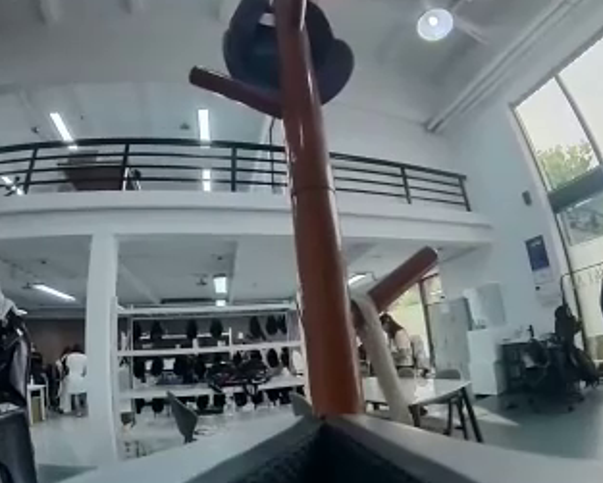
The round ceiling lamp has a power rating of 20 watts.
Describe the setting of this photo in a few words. A large indoor workspace with a mezzanine
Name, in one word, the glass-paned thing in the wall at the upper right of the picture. Window
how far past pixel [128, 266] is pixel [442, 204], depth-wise Depth difference is 0.79 m.
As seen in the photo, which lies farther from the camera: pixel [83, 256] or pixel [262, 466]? Pixel [83, 256], it's more distant.
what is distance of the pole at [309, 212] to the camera Somewhere near 0.21 m.
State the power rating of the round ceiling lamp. 20 watts
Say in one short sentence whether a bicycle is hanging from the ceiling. No, there is no bicycle hanging from the ceiling.
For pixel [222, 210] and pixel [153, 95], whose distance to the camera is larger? Pixel [153, 95] is the farther one.
